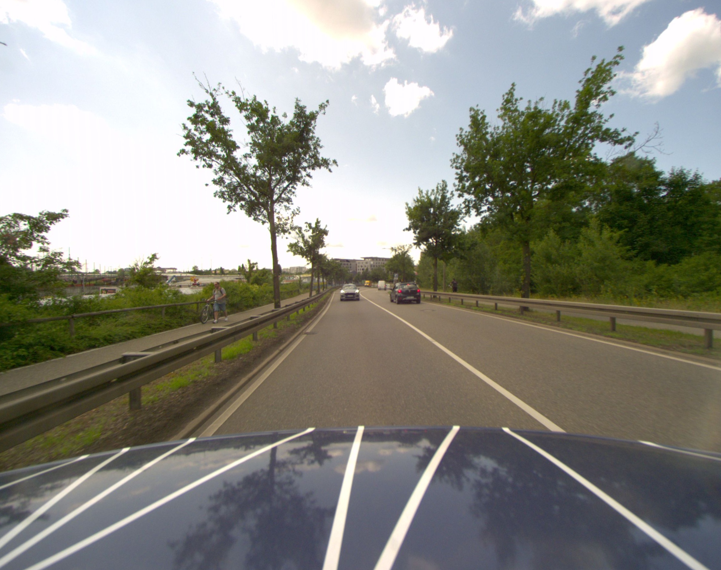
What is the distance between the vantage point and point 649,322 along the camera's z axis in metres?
6.08

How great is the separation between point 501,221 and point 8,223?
49.7 ft

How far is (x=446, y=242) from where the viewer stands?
22.1 metres

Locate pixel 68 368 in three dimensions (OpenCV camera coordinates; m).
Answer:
(-5.82, 1.66, 5.61)

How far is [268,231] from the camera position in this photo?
12.2 metres

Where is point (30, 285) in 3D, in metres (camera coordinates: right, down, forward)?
(-9.00, 0.02, 7.70)

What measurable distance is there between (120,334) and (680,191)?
34.2 m

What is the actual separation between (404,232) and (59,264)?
69.9ft

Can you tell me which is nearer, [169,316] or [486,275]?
[169,316]

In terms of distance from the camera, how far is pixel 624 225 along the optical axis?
21658 mm

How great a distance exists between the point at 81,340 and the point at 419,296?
15885mm

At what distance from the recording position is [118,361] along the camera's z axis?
6090mm

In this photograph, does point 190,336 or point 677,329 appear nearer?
point 677,329

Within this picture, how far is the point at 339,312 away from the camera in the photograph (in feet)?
53.8

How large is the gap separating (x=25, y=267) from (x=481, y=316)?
14974 millimetres

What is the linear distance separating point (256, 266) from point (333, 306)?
41.9 feet

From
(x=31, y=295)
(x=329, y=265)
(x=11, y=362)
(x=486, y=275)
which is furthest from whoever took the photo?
(x=329, y=265)

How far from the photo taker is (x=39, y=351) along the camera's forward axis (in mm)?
5625

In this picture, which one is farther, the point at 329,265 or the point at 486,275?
the point at 329,265

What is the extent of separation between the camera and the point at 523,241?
1180cm

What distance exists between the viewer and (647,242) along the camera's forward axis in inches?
812

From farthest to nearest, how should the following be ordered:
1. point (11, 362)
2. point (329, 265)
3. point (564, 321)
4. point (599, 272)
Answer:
1. point (329, 265)
2. point (599, 272)
3. point (564, 321)
4. point (11, 362)

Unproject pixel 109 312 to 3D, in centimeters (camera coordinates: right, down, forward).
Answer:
(-764, 84, 859)
